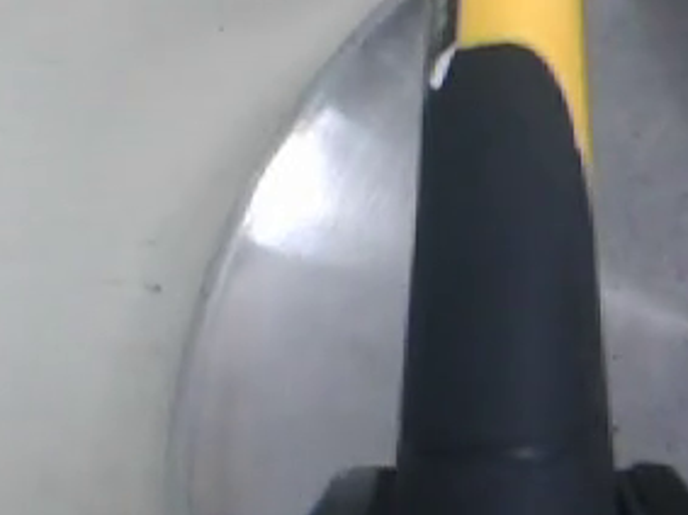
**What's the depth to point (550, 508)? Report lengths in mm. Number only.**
93

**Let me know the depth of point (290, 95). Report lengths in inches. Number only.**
11.3

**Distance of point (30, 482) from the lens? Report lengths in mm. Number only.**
278

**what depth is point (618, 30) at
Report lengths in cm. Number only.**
22.6

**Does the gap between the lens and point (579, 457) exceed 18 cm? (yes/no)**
No.

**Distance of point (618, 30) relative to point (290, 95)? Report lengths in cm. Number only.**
9.0

